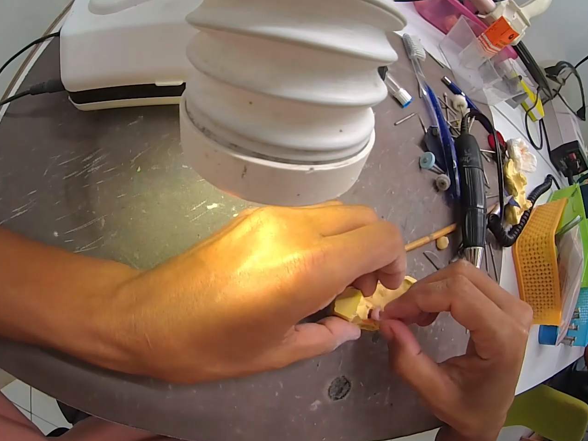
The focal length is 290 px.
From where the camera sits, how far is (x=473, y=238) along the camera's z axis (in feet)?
0.666

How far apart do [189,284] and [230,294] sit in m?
0.019

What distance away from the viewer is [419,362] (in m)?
0.130

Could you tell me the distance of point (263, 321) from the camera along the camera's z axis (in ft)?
0.313

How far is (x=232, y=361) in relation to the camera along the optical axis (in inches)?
4.03

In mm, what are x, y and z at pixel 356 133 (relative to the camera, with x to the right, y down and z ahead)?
(17, -23, 72)

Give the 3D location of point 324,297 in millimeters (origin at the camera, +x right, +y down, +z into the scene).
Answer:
(11, 27, 99)

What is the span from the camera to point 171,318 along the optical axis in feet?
0.314

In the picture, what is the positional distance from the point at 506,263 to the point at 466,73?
241mm

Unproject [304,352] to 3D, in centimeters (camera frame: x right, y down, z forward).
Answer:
(0.7, 6.5, 12.9)

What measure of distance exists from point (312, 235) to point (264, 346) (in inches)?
1.94

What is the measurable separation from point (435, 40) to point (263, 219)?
36.1cm

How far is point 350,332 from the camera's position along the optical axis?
0.146 meters

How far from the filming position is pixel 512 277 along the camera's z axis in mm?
270

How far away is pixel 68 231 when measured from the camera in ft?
0.428

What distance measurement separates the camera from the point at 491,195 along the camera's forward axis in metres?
0.258
